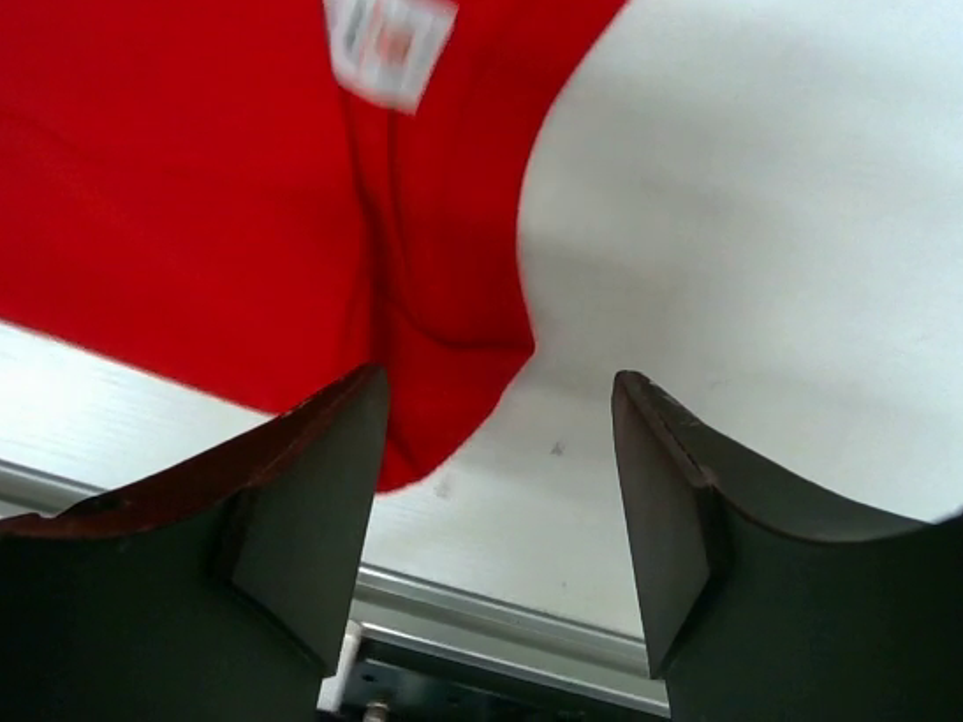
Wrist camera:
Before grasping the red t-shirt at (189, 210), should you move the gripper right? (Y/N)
N.
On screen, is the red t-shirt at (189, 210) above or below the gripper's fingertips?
Above.
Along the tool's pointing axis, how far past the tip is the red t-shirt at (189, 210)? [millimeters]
63mm.
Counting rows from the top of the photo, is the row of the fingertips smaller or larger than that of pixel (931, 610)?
Smaller.
